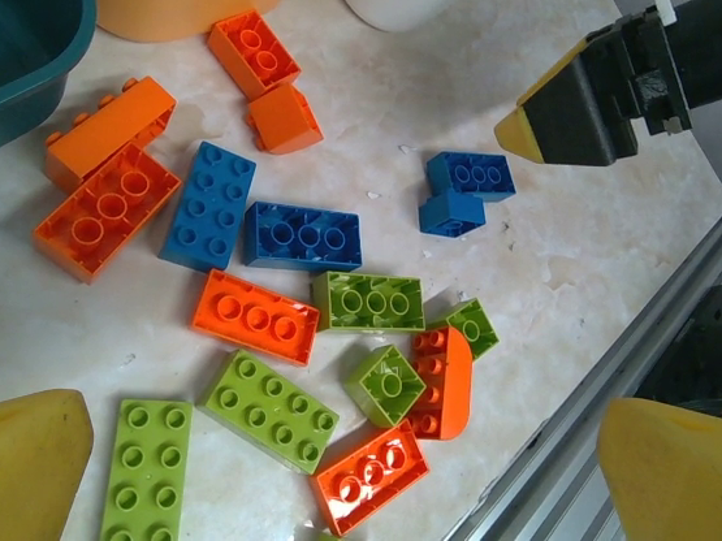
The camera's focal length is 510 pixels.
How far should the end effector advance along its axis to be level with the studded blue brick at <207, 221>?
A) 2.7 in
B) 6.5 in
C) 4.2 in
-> B
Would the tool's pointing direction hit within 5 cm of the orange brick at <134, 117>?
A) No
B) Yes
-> A
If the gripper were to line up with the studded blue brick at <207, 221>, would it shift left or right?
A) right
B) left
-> B
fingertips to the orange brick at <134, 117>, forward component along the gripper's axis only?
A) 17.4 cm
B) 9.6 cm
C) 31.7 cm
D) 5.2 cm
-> A
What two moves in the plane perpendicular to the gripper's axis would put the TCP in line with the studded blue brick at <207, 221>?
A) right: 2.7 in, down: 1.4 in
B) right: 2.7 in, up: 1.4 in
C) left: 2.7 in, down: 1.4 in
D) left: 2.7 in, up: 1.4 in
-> C
